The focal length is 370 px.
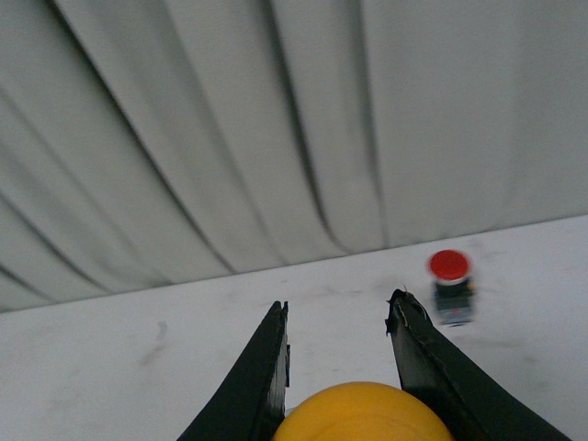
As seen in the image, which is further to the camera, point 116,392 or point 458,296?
point 116,392

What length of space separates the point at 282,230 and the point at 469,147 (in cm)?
23.3

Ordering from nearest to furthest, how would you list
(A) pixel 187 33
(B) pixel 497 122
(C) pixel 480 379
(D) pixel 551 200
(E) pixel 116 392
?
(C) pixel 480 379 < (A) pixel 187 33 < (B) pixel 497 122 < (D) pixel 551 200 < (E) pixel 116 392

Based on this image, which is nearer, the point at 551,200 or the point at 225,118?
the point at 225,118

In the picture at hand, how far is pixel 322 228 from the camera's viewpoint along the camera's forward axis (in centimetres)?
46.2

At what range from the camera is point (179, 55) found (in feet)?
1.102

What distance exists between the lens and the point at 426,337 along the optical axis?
0.079 meters

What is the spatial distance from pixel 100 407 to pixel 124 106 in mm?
359

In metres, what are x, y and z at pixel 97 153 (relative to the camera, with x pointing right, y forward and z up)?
(-0.219, 0.404, 0.079)

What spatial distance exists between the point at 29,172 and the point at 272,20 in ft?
1.153

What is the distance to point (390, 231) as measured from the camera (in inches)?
18.29

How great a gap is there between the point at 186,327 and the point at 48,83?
1.085 ft

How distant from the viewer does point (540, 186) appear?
403 mm

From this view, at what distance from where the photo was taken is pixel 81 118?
0.376 meters

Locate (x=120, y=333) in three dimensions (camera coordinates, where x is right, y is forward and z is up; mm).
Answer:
(-257, 537, -161)

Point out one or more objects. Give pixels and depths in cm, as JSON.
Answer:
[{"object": "round yellow cap", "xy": [363, 414], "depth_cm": 6.5}]

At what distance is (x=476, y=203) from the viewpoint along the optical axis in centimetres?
42.5

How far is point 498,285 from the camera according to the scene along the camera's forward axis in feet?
1.297
